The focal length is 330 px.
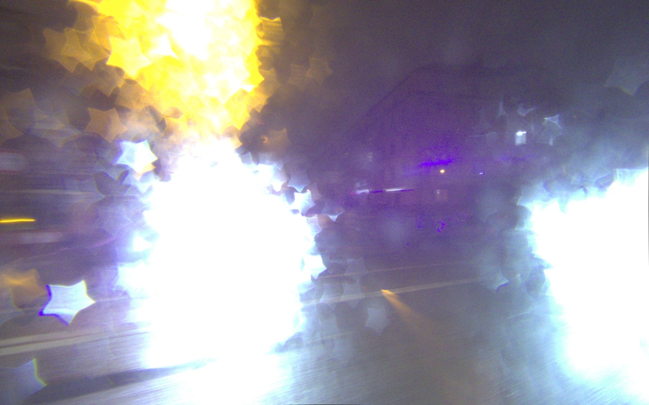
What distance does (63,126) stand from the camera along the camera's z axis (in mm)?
9661

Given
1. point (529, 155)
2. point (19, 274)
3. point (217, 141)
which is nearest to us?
point (19, 274)

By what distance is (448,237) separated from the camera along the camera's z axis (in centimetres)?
1705

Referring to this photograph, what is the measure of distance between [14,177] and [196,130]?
15.8 m

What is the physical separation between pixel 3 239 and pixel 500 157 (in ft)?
134

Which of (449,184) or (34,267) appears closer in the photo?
(34,267)

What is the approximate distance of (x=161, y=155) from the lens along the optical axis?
22.9m

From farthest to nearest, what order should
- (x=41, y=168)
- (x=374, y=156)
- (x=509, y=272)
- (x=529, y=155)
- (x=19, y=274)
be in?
(x=374, y=156)
(x=529, y=155)
(x=41, y=168)
(x=19, y=274)
(x=509, y=272)

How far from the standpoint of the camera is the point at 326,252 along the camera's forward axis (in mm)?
12151

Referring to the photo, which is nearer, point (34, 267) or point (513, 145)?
point (34, 267)

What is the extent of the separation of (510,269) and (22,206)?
12.1m

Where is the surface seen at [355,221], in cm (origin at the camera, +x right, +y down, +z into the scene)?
(133, 75, 1582)

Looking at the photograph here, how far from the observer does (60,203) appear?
9.52 m

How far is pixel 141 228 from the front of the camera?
10174mm

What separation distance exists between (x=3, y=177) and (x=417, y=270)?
16978 millimetres

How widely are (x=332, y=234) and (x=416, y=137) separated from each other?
70.6 ft

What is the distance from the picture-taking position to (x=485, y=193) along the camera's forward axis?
2578 cm

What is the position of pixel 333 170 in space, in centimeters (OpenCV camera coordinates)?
(33, -166, 1698)

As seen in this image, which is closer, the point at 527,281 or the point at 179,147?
the point at 527,281

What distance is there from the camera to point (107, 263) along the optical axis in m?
9.27

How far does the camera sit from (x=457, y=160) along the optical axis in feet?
120

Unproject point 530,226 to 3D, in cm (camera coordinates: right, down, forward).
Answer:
(1124, 116, 1837)

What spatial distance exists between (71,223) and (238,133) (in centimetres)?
1688
